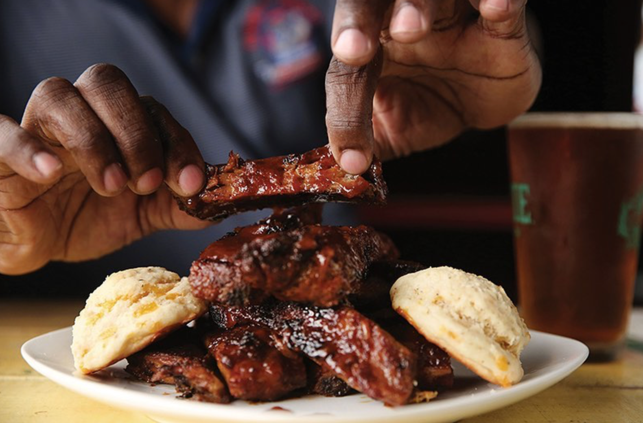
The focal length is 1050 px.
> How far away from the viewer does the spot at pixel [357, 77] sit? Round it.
49 centimeters
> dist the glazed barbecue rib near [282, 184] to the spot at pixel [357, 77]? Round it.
6 centimeters
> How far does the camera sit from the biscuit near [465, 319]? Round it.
45 centimeters
